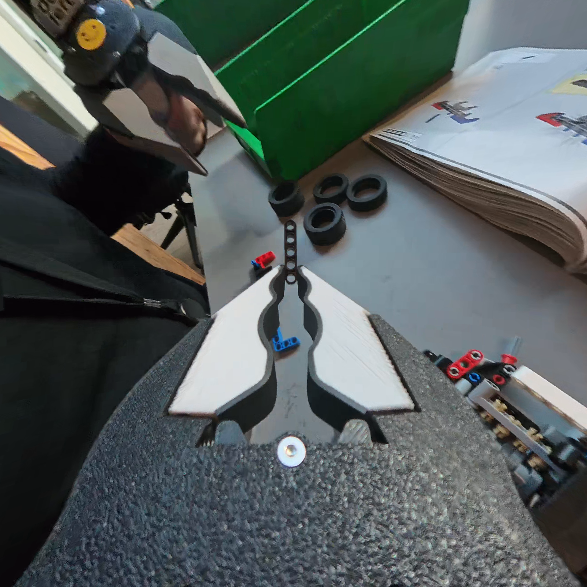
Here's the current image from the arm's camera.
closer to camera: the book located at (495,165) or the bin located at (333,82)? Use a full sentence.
Of the two, the book located at (495,165) and the bin located at (333,82), the one nearest the camera is the book.
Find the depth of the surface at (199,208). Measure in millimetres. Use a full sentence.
The distance from the camera to the surface at (199,208) is 410 mm.
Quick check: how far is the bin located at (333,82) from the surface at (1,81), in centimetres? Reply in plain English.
Straight-line distance, the bin located at (333,82) to the surface at (1,81): 452.9 cm.
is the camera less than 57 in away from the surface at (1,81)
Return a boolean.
False
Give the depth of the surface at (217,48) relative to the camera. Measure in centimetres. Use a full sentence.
The z-distance from the camera to the surface at (217,48) is 48.4 cm.
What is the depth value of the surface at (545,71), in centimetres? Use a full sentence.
From where the picture was taken, the surface at (545,71) is about 24.6 cm away.
